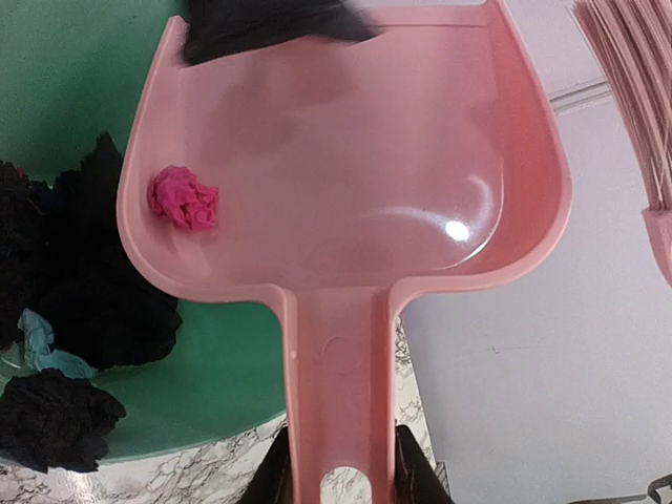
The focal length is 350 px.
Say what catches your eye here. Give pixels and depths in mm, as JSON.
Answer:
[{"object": "pink dustpan", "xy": [347, 179], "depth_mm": 125}]

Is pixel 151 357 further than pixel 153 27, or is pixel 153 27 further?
pixel 151 357

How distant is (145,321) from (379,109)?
22.9 cm

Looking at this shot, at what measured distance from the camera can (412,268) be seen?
0.377 ft

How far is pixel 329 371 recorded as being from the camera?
0.081 m

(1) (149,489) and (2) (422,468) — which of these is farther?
(1) (149,489)

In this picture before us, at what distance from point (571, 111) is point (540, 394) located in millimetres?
581

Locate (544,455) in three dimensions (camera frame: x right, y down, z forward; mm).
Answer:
(446, 432, 614)

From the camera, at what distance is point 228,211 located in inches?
4.91

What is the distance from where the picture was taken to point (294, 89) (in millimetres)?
131

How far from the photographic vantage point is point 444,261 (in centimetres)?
11.4

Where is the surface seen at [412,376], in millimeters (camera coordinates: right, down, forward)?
(149, 251, 723)

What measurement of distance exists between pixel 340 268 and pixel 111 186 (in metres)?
0.249

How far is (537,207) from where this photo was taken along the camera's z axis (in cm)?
9.6

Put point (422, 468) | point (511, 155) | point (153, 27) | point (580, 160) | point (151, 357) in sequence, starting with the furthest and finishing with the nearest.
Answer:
point (580, 160), point (151, 357), point (153, 27), point (511, 155), point (422, 468)

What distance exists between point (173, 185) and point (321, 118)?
0.198ft

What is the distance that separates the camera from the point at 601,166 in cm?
54.2

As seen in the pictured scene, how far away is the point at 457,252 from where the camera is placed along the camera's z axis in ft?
0.374
